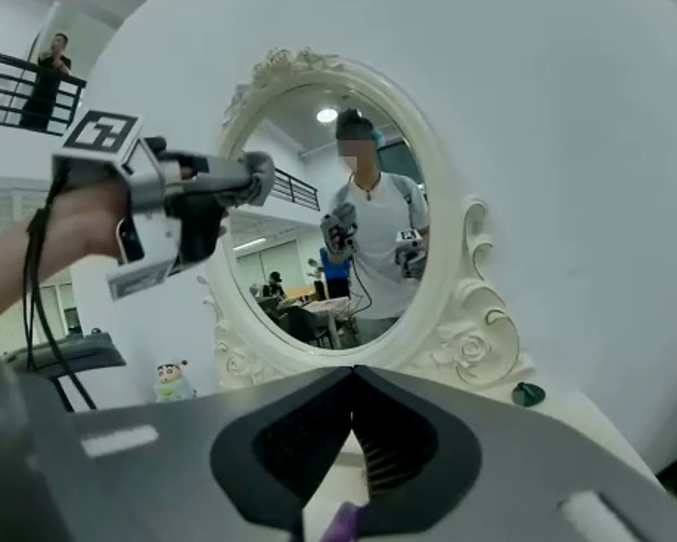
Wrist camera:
Work out how far the spot at 213,400 is from the camera's viewpoint.
A. 6.9 cm B. 3.3 cm
A
What is the distance between the camera and the spot at 527,350?
A. 30.3 cm B. 55.8 cm
A
I'd like to know which is nearer the camera: the spot at 478,129 or the spot at 255,341.
A. the spot at 255,341 B. the spot at 478,129
B
How far is the spot at 264,111 from where the picture was taken?
A. 21.4 cm B. 43.1 cm C. 87.0 cm D. 10.6 cm
B
Tell me how far into the scene the spot at 496,356 sits, measured from the camera.
A. 30.6 cm B. 15.7 cm C. 59.7 cm
A
